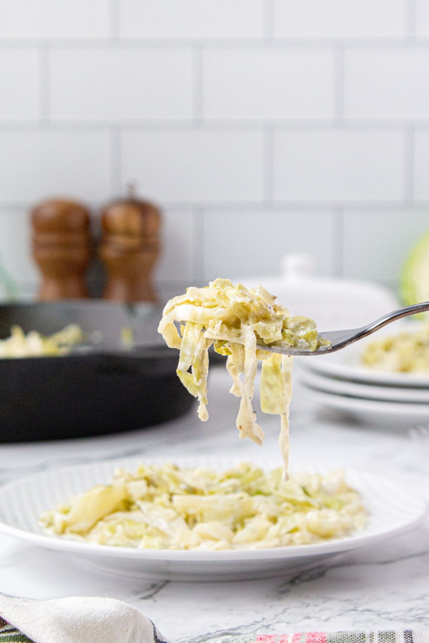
Taking 30 cm as the threshold, is the forkful of creamy cabbage seen at <241, 348> beyond it from the camera? (Y/N)
Y.
Find the real distance, not the image one, between the wooden pepper grinder seen at <130, 248> and the forkful of creamy cabbage seen at <241, 348>.
Roughly 47 cm.
Find the distance between the wooden pepper grinder seen at <130, 248> and the camera.
Roughly 103 cm.
distance from camera to the surface at <267, 22>?
Roughly 107 cm.
Please identify which of the surface at <170, 510> and the surface at <368, 255> is nearest the camera.
The surface at <170, 510>.
